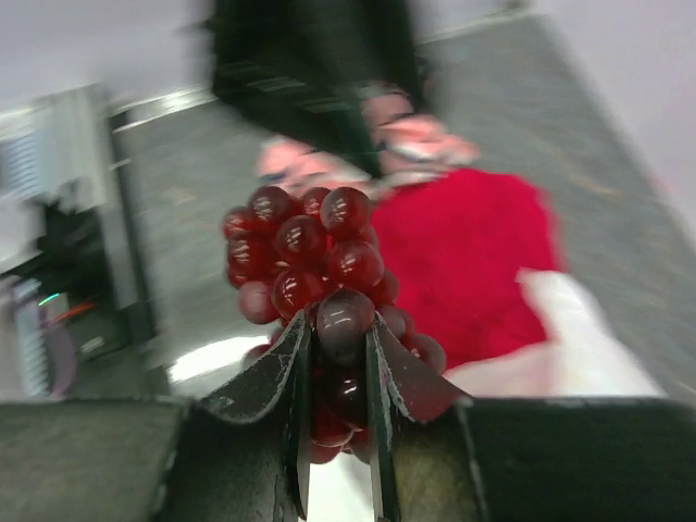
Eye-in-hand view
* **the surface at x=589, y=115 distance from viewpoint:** 64.4 centimeters
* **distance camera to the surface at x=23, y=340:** 51.5 centimeters
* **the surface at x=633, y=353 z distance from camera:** 52.2 centimeters
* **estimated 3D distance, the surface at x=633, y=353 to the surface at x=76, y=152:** 79.6 centimeters
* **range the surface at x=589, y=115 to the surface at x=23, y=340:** 84.1 centimeters
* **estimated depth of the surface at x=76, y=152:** 60.6 centimeters
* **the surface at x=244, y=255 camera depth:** 16.1 centimeters
